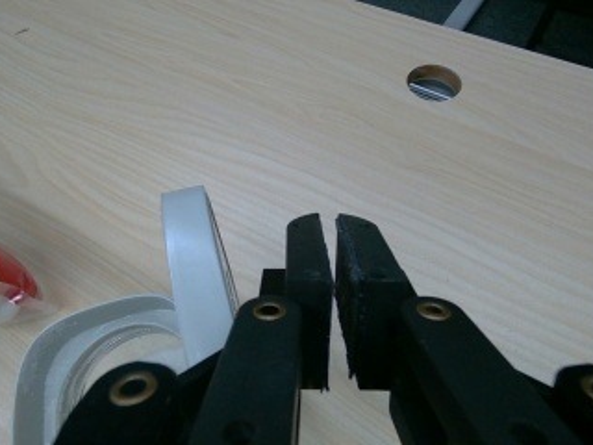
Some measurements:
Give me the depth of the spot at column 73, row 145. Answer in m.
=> 0.360
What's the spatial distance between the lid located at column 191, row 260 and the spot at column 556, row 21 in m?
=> 1.699
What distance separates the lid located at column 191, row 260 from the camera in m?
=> 0.095
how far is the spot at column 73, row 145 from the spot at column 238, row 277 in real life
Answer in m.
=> 0.206
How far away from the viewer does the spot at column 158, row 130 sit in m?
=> 0.362
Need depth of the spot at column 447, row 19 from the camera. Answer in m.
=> 1.358
